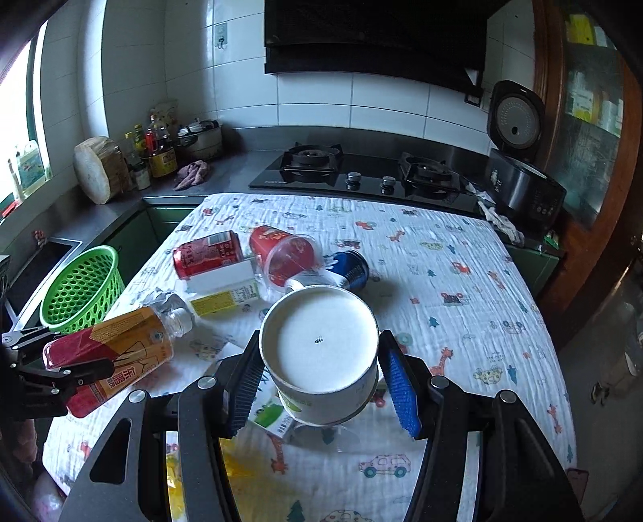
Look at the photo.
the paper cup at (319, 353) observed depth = 10.1 centimeters
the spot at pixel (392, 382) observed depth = 9.0 centimeters
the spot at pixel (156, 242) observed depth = 84.1 centimeters
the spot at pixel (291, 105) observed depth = 90.9 centimeters
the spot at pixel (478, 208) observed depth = 67.1 centimeters
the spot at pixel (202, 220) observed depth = 53.5 centimeters
